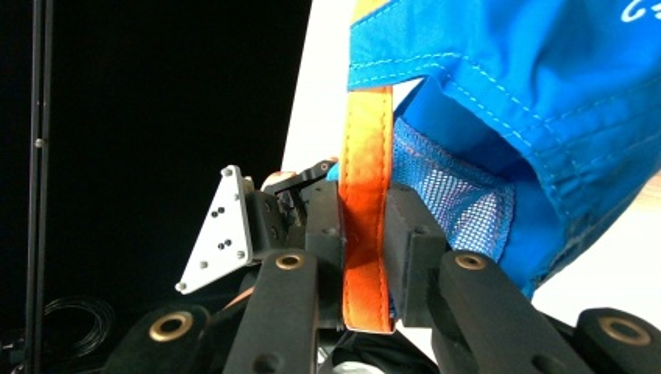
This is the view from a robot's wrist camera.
Depth to pixel (276,223), please. Reply in plain English.
The depth is 24.2 centimetres.
What's the camera depth reading for pixel (234,53)? Reply in plain English.
Roughly 112.8 centimetres from the viewpoint.
What's the depth of pixel (164,133) in this frame? Reply in plain English.
The camera is 111.2 centimetres from pixel (164,133).
What's the spatial distance between pixel (67,348) and pixel (276,66)? Reply in plain English.
Roughly 127.0 centimetres.
Is the separation between pixel (276,66) and the camera under 180 centimetres? (yes/no)
yes
does pixel (100,256) exceed 78 centimetres in distance from the camera
(yes/no)
yes
depth of pixel (67,348)
Reply in plain English.
Looks like 121.9 centimetres.
How far does pixel (77,217) sit from pixel (276,223)? Reply in plain English.
It comes to 113.9 centimetres.
